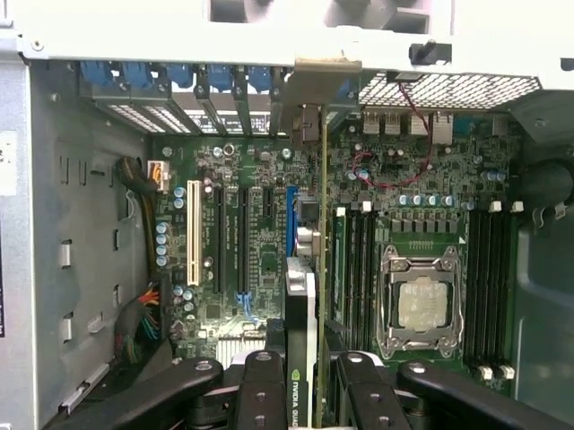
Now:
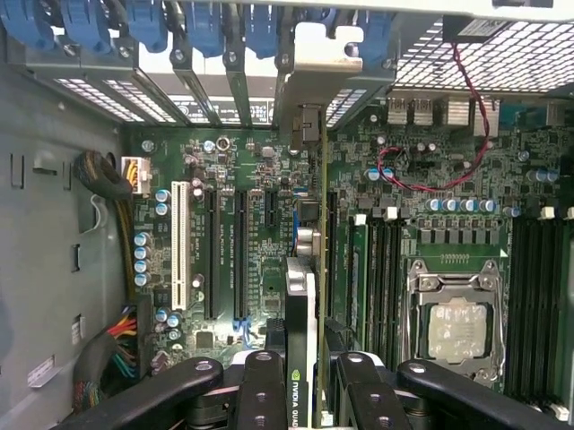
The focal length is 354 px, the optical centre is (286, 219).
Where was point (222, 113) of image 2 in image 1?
[228, 124]
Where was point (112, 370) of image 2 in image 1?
[140, 332]
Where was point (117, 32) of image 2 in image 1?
[156, 74]
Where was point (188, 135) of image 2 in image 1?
[200, 143]
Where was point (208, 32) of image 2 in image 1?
[222, 74]
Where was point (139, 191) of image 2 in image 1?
[161, 188]
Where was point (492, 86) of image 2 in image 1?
[445, 104]
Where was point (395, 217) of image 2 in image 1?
[369, 209]
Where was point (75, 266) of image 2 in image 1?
[115, 246]
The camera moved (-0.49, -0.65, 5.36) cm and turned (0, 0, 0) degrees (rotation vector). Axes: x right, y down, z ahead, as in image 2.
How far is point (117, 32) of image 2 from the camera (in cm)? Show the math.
Same point in image 1: (156, 74)
Lens distortion: small
Corrected for the turn = (156, 74) rotated by (0, 0, 0) degrees = (156, 74)
Disparity in y = 74 - 32 = 42 px
Pixels from centre = 74 - 219 = -145 px
Depth = (focal length × move down - pixels from centre × move ahead) / disparity = (354 × (-0.65) - (-145) × 5.36) / 42 = (-230.1 - (-777.2)) / 42 = 547.1 / 42 = 13.0 cm
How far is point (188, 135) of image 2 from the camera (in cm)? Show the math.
Same point in image 1: (200, 143)
Lens distortion: small
Corrected for the turn = (200, 143) rotated by (0, 0, 0) degrees = (200, 143)
Disparity in x = 200 - 188 = 12 px
Pixels from centre = 200 - 286 = -86 px
Depth = (focal length × move right - pixels from centre × move ahead) / disparity = (354 × (-0.49) - (-86) × 5.36) / 12 = (-173.46 - (-460.96)) / 12 = 287.5 / 12 = 24.0 cm
